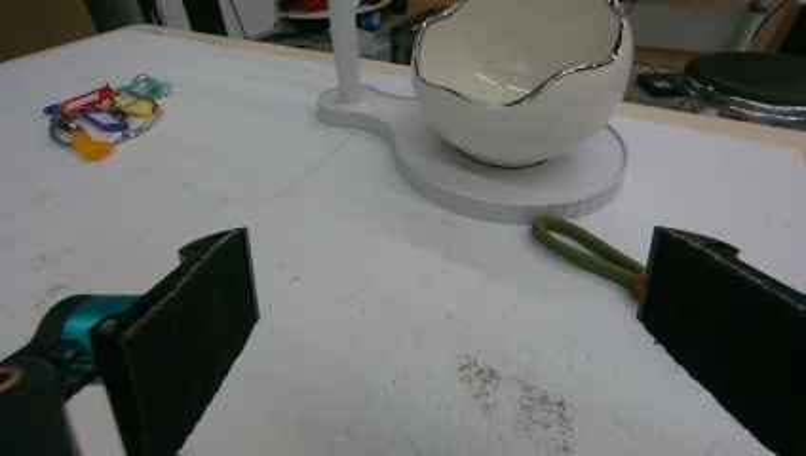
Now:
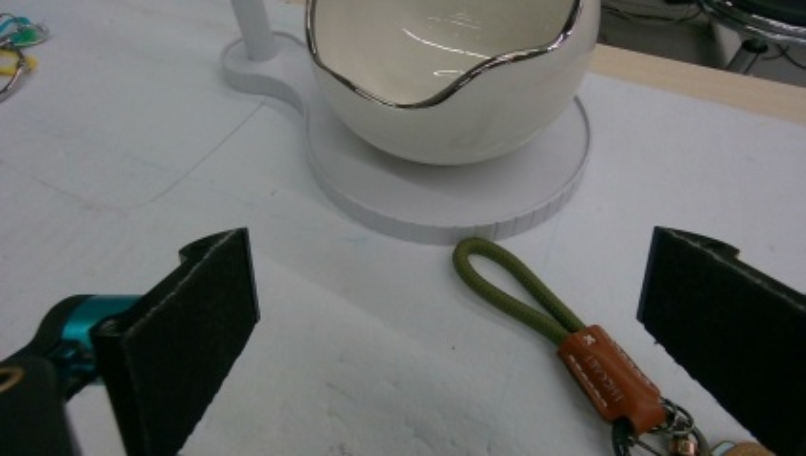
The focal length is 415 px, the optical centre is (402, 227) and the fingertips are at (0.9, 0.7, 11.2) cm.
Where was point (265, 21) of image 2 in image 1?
[357, 74]
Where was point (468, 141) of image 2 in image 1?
[538, 139]
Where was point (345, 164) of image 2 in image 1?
[433, 166]
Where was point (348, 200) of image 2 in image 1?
[443, 189]
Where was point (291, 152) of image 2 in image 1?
[383, 165]
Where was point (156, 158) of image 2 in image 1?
[273, 169]
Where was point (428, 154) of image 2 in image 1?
[506, 150]
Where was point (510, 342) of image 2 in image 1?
[589, 287]
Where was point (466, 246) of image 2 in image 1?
[541, 221]
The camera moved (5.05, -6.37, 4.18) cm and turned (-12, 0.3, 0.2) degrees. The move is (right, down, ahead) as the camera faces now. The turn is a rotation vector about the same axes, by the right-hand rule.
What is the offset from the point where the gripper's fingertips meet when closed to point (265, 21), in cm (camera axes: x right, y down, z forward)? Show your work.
In image 1: (357, 74)
Lens distortion: small
With the camera's turn undone = (357, 74) rotated by (12, -0.3, -0.2) degrees = (349, -35)
Shift in x = 349 − 265 = 84 px
Pixels from centre = 349 − 402 = -53 px
Depth = (focal length × move right − pixels from centre × move ahead) / shift = (415 × 5.05 − (-53) × 4.18) / 84 = (2095.75 − (-221.54)) / 84 = 2317.29 / 84 = 27.6 cm
Right of the camera = (x − centre x) × depth / focal length = (265 − 402) × 27.6 / 415 = -9.1 cm
Down from the camera = (y − centre y) × depth / focal length = (21 − 227) × 27.6 / 415 = -13.7 cm
Offset = (right, down, depth) − fingertips = (-9.1, -13.7, 27.6) − (0.9, 0.7, 11.2) = (-10.0, -14.4, 16.4) cm
Between the fingers? no
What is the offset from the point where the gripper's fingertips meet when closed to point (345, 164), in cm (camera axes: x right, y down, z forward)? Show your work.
In image 1: (433, 166)
Lens distortion: small
With the camera's turn undone = (433, 166) rotated by (12, -0.3, -0.2) degrees = (432, 73)
Shift in y = 73 − 164 = -91 px
Pixels from centre = 73 − 227 = -154 px
Depth = (focal length × move down − pixels from centre × move ahead) / shift = (415 × (-6.37) − (-154) × 4.18) / (-91) = (-2643.55 − (-643.72)) / (-91) = -1999.83 / (-91) = 22.0 cm
Right of the camera = (x − centre x) × depth / focal length = (345 − 402) × 22.0 / 415 = -3.0 cm
Down from the camera = (y − centre y) × depth / focal length = (164 − 227) × 22.0 / 415 = -3.3 cm
Offset = (right, down, depth) − fingertips = (-3.0, -3.3, 22.0) − (0.9, 0.7, 11.2) = (-3.9, -4.0, 10.8) cm
Between the fingers? no
